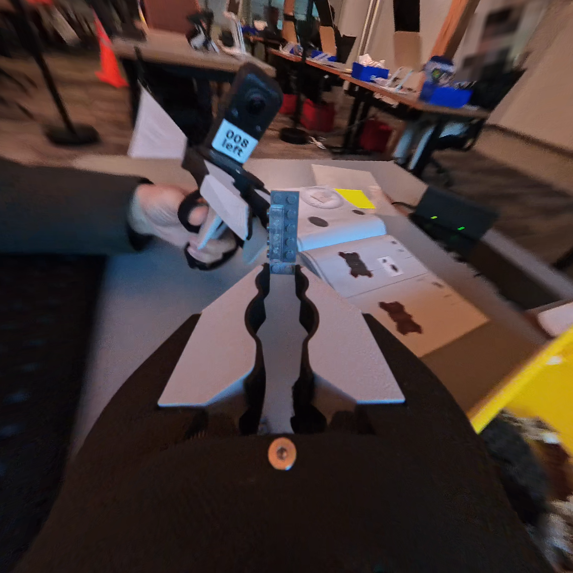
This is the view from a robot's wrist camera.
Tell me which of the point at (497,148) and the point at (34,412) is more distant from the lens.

point at (497,148)

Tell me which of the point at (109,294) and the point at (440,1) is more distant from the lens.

point at (440,1)

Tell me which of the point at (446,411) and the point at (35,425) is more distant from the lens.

point at (35,425)

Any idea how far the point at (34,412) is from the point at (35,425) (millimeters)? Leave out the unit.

9

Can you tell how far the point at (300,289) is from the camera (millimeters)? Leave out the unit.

119

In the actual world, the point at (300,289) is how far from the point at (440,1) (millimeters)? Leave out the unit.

6924

